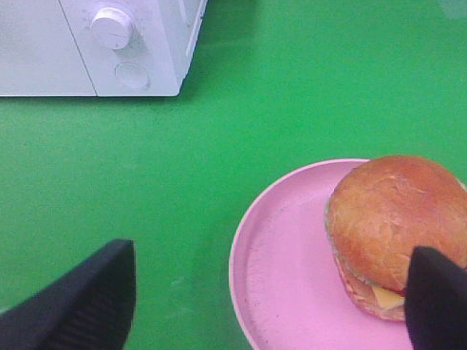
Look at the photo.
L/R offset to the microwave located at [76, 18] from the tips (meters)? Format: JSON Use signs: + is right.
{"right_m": -0.185}
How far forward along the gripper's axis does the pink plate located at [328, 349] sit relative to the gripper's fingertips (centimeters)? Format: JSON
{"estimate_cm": 16.5}
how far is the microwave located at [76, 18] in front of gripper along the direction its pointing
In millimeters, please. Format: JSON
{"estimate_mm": 383}
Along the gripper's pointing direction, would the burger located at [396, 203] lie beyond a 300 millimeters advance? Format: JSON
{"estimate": false}
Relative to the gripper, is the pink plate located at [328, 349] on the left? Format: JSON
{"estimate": false}
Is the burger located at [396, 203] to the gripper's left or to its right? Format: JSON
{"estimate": "right"}
